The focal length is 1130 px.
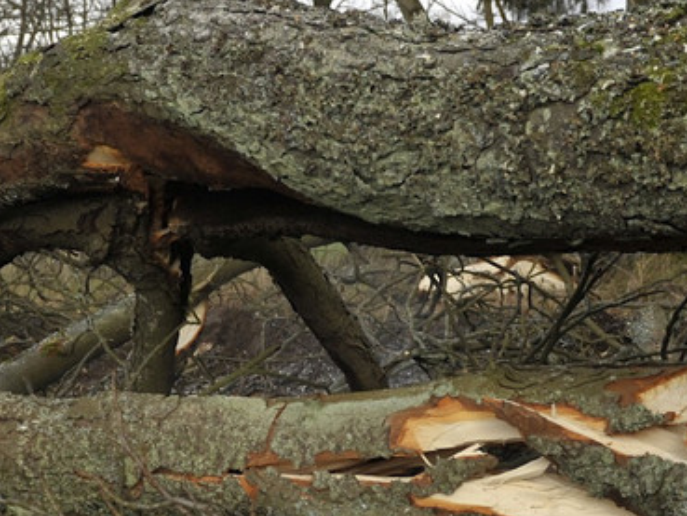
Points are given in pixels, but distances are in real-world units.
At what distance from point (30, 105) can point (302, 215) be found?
2.65 ft

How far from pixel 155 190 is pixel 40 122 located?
1.19 ft

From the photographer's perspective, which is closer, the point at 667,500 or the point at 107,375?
the point at 667,500

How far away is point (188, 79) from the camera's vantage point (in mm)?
2731

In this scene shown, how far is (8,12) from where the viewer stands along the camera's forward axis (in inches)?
422

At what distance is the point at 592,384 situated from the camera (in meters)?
2.57

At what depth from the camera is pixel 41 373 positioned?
4333mm

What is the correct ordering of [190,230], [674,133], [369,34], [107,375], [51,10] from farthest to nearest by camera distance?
[51,10] > [107,375] > [190,230] > [369,34] > [674,133]

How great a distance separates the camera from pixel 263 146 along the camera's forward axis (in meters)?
2.65

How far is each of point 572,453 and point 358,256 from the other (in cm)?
315

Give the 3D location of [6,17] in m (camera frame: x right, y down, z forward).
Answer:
(-3.21, -2.27, 10.79)

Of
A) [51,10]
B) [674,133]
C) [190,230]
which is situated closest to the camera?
[674,133]

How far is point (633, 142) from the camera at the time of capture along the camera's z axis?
231 centimetres

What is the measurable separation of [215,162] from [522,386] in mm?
952

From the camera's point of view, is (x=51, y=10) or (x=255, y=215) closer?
(x=255, y=215)

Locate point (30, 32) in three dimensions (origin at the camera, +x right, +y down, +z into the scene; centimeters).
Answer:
(-291, -207, 1052)

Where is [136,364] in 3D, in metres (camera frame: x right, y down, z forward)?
(-0.65, 0.34, 3.50)

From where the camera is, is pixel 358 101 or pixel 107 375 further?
pixel 107 375

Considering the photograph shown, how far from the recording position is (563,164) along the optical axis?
2376 mm

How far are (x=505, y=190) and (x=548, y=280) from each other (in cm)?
320

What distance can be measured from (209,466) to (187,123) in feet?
2.71

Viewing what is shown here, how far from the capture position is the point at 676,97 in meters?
2.29

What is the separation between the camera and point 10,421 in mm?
2903
